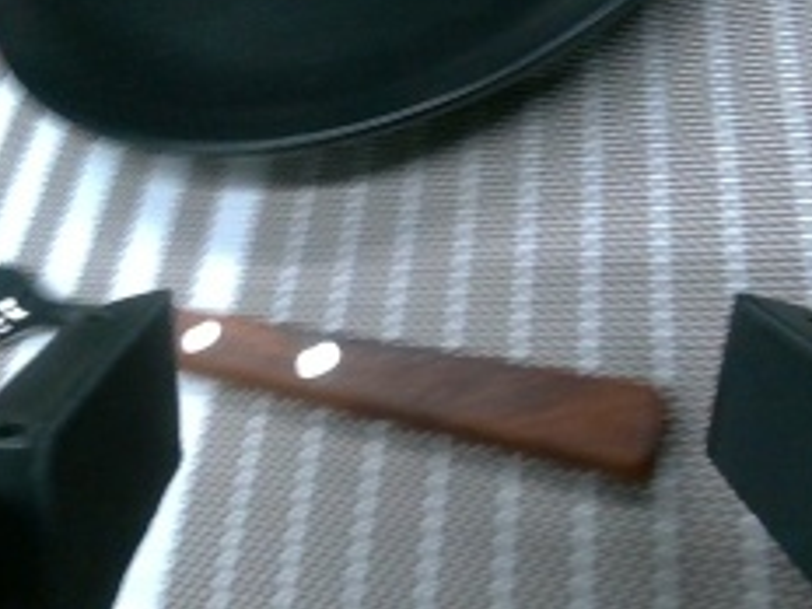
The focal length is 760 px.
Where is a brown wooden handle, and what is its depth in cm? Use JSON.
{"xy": [579, 421], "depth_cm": 12.6}
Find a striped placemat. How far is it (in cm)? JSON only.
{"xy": [789, 148], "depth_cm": 14.5}
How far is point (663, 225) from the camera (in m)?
0.145
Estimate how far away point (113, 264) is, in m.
0.185
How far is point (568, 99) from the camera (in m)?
0.166
